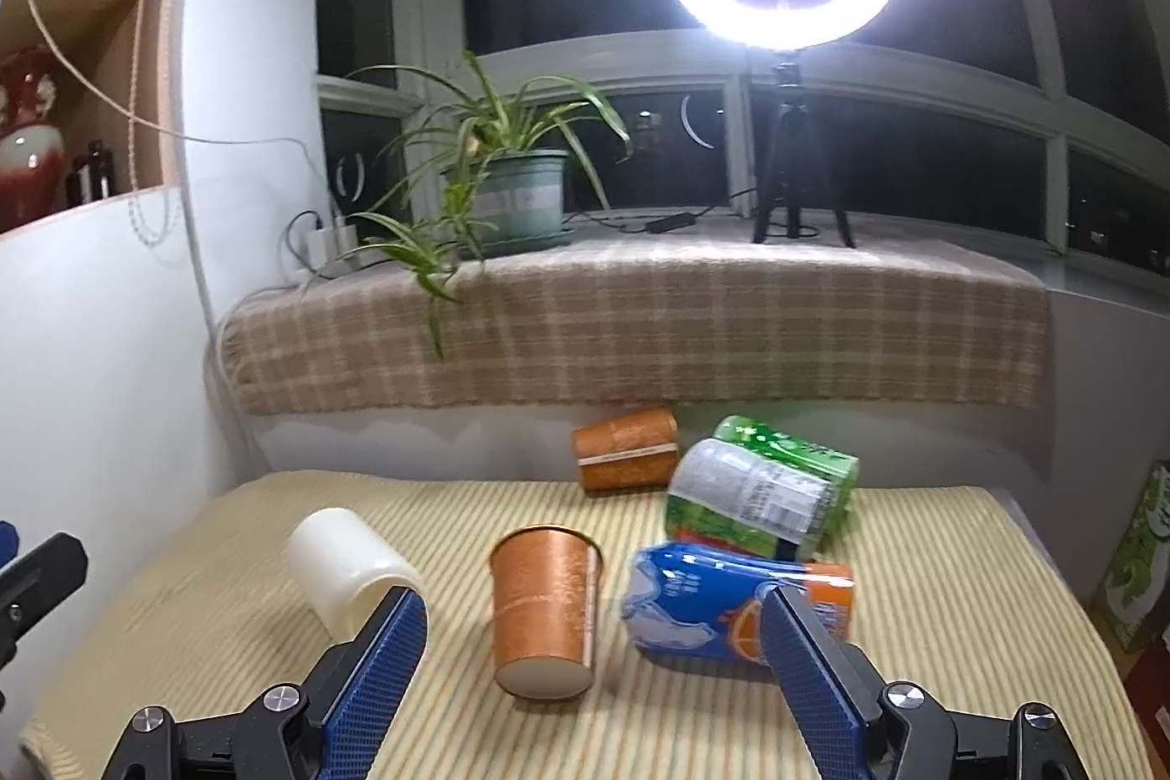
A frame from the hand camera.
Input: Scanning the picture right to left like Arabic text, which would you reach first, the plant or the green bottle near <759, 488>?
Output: the green bottle
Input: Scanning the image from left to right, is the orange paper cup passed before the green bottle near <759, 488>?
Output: yes
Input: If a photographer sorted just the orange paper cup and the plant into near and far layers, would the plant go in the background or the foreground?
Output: the background
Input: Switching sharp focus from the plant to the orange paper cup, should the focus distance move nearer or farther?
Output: nearer
